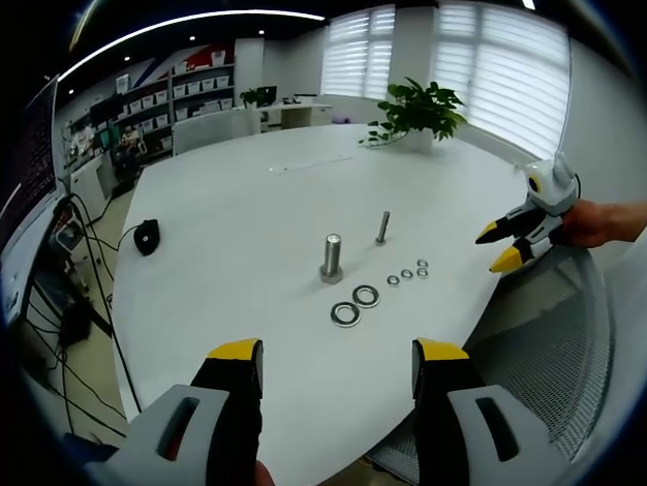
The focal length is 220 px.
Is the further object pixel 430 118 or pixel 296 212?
pixel 430 118

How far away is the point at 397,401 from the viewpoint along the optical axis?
0.558ft

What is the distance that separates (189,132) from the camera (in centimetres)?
83.8

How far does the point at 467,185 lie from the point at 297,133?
83.7 cm

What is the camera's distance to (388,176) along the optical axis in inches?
23.94

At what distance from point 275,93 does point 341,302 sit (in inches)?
137.73

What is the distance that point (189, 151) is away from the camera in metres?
0.86

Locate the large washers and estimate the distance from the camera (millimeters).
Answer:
(356, 304), 268 millimeters

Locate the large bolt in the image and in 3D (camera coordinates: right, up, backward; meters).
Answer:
(331, 259), at (0.010, -0.020, -0.272)

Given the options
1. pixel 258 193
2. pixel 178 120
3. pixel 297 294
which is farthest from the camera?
pixel 178 120

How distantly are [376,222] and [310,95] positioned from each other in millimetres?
3487

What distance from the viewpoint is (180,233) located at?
0.36 m

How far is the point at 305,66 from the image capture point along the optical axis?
346.0cm

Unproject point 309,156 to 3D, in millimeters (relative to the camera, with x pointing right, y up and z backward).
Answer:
(-49, 298, -713)

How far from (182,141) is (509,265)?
4.117ft

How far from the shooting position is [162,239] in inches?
13.77

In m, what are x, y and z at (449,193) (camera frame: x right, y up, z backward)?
(0.366, 0.146, -0.554)

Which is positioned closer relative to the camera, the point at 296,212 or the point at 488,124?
the point at 296,212

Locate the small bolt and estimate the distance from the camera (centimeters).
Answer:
(383, 226), 34.5 centimeters

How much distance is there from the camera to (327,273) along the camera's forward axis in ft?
0.95
